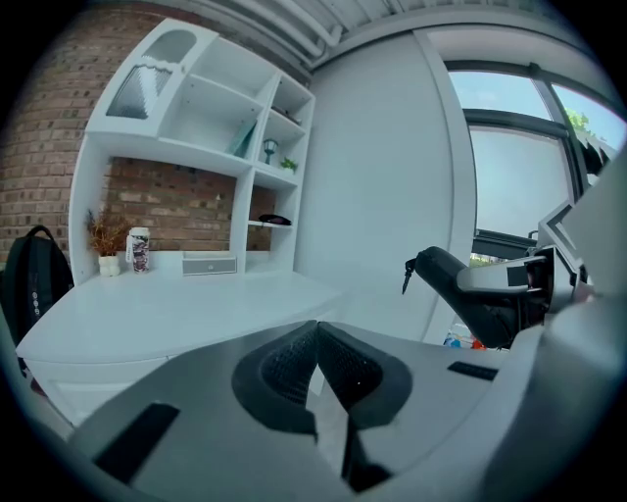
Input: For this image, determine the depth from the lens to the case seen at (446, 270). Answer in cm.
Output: Close to 14.4 centimetres.
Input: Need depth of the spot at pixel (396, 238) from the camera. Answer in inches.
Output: It's 25.5 inches away.
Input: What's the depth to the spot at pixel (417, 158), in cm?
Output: Estimated at 55.9 centimetres.
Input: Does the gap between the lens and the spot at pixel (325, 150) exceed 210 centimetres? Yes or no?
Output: No.
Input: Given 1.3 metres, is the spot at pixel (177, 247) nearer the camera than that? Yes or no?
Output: Yes.
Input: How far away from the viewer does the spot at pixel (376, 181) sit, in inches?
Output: That's 27.5 inches.
